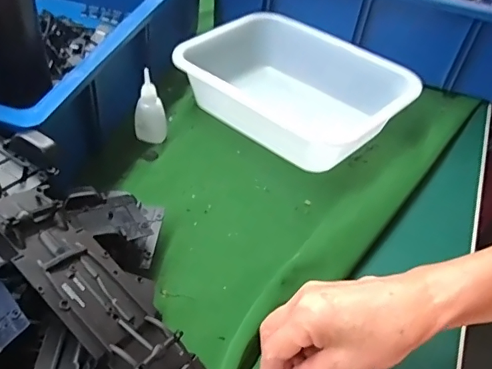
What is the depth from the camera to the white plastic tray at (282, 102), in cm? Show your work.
Opposite edges: (186, 40), (377, 135)
Real size across the view ≈ 25.5 cm
Size in the image = √((377 - 186)² + (135 - 40)²) = 213 px
Focal length ≈ 490 px
Distance from the camera = focal length × real size / size in the image = 490 × 25.5 / 213 = 58.7 cm
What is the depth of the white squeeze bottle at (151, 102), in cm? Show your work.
Opposite edges: (147, 68), (147, 143)
Real size across the view ≈ 8.3 cm
Size in the image = 143 - 68 = 75 px
Distance from the camera = focal length × real size / size in the image = 490 × 8.3 / 75 = 54.2 cm
